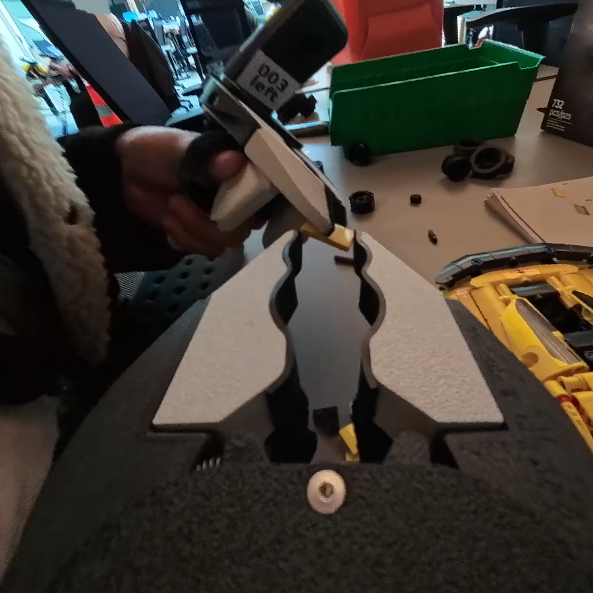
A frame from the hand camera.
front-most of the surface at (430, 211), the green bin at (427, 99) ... the surface at (430, 211)
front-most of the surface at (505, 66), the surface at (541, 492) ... the surface at (541, 492)
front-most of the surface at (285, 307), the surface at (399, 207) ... the surface at (285, 307)
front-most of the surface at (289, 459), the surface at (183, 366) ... the surface at (183, 366)
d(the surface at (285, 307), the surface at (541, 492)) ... 3in
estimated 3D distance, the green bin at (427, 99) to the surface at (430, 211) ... 7in
